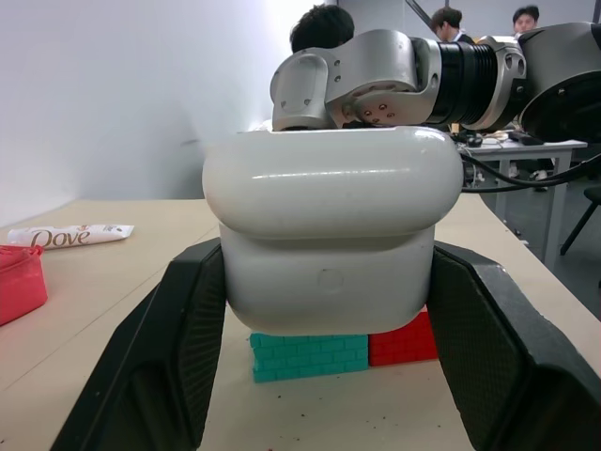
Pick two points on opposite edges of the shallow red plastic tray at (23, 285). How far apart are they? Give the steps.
Actual size: about 6.7 cm
Opposite edges: (23, 247), (23, 315)
Size in pixels = 315 - 247 = 68 px
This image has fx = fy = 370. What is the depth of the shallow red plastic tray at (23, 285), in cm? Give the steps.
Depth = focal length * actual size / size in pixels = 370 * 6.7 / 68 = 36.5 cm
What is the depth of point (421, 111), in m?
0.243
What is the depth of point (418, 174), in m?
0.072
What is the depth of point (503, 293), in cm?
6.7
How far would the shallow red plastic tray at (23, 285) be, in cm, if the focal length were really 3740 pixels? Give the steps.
Depth = focal length * actual size / size in pixels = 3740 * 6.7 / 68 = 368.5 cm
